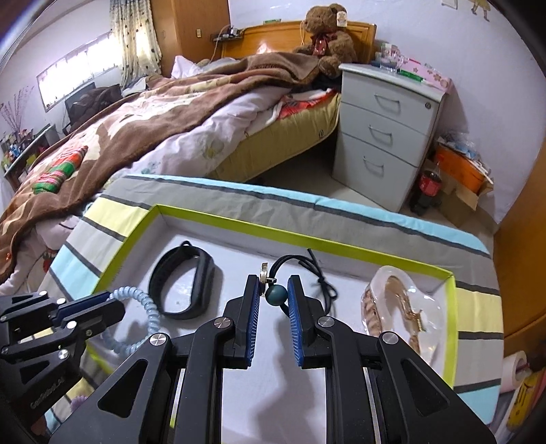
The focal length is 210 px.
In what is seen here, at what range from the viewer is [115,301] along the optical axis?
0.368 feet

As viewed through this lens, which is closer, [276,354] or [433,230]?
[276,354]

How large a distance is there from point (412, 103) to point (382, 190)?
41.7 cm

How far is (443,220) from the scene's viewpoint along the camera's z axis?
31.12 inches

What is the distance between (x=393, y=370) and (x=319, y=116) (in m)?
0.85

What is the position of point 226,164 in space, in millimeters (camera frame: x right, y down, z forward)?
(-130, -185, 574)

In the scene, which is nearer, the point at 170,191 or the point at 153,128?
the point at 170,191

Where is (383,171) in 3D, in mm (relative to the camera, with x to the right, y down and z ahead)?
(468, -244, 771)

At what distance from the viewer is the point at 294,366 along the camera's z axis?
121mm

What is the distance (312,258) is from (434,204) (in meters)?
1.02

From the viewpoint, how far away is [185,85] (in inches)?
37.22

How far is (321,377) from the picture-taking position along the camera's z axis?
11.4 cm

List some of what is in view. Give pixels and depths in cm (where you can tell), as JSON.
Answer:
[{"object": "gold bracelet", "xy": [403, 307]}, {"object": "orange box", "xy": [460, 170]}, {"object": "teal bead", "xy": [275, 296], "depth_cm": 11.6}, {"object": "green-rimmed white box", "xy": [218, 218], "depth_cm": 16.9}, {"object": "cola bottle", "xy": [428, 184], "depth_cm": 69.6}, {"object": "black wristband", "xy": [184, 283], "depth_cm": 16.5}]

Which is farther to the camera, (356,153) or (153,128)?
(356,153)

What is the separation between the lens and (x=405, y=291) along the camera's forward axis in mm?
117

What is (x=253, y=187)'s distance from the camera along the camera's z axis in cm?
23.7

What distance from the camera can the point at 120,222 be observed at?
0.725 feet
